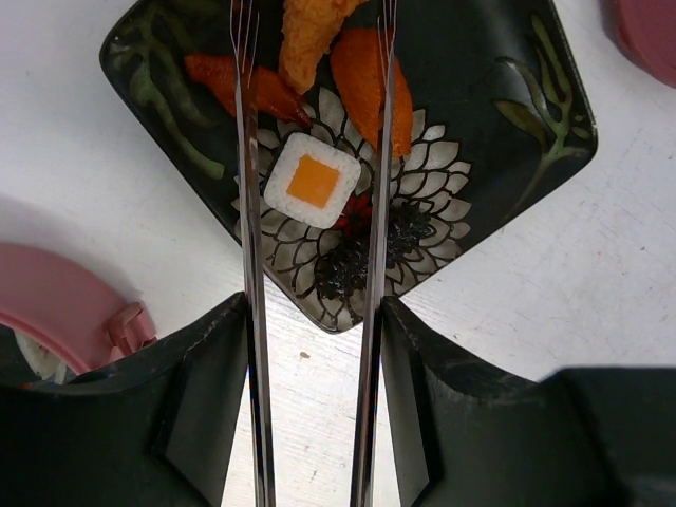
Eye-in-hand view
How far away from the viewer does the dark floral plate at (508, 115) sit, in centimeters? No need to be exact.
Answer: About 23 cm
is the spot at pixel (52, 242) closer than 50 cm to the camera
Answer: Yes
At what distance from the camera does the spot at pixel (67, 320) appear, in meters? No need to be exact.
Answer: About 0.19 m
